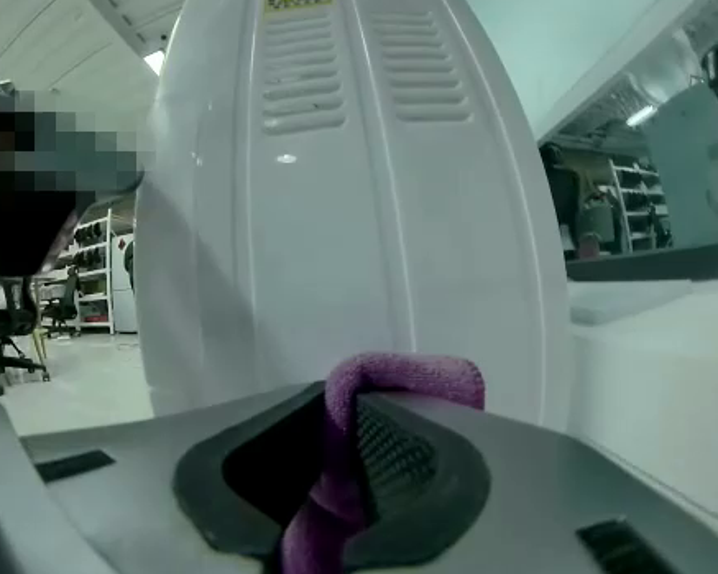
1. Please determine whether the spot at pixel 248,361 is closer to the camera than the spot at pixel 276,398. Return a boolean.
false
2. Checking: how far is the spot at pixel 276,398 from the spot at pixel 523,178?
17.9 centimeters
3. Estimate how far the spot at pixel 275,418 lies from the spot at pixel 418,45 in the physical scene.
23.0 centimeters
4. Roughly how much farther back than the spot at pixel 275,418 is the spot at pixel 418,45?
4.8 centimeters
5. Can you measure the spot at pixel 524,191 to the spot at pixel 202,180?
19.5 centimeters
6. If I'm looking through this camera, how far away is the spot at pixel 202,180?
12.2 centimeters
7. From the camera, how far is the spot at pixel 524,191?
13.1 centimeters
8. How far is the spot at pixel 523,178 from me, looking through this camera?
13.0 centimeters
